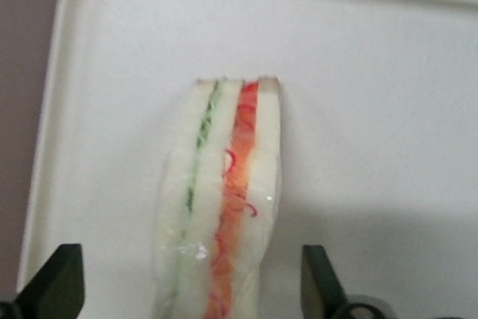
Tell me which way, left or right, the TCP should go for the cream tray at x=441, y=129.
right
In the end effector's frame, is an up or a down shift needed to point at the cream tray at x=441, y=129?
up
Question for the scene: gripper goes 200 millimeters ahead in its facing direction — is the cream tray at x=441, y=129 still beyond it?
no
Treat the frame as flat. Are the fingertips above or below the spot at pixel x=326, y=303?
above
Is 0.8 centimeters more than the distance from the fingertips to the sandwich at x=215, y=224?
no
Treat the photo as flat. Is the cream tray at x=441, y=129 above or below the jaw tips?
above
